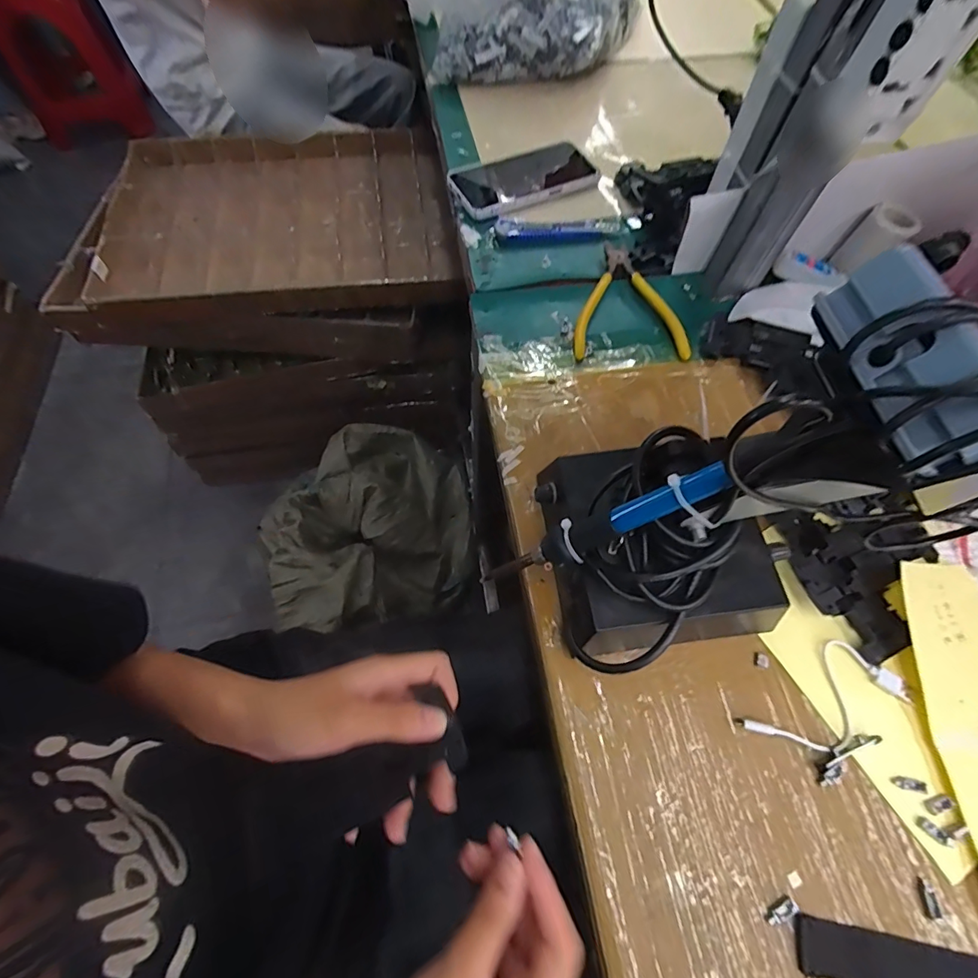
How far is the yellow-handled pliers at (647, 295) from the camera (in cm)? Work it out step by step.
Edges: (572, 343), (690, 343)
Actual span parallel to the image plane: about 11.5 cm
Span in the image = 690 - 572 = 118 px
Focal length: about 460 px
Distance = focal length * actual span / span in the image = 460 * 11.5 / 118 = 44.8 cm
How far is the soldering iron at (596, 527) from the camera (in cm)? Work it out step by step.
Edges: (489, 580), (724, 465)
Actual span parallel to the image plane: about 15.7 cm
Span in the image = sqrt((724 - 489)^2 + (580 - 465)^2) = 262 px
Distance = focal length * actual span / span in the image = 460 * 15.7 / 262 = 27.6 cm
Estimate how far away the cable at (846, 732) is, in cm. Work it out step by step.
Edges: (743, 729), (846, 641)
Actual span parallel to the image plane: about 8.8 cm
Span in the image = sqrt((846 - 743)^2 + (729 - 641)^2) = 135 px
Distance = focal length * actual span / span in the image = 460 * 8.8 / 135 = 30.0 cm
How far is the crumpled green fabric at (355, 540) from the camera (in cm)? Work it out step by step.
Edges: (259, 529), (473, 529)
Actual span parallel to the image plane: about 40.0 cm
Span in the image = 473 - 259 = 214 px
Distance = focal length * actual span / span in the image = 460 * 40.0 / 214 = 86.0 cm
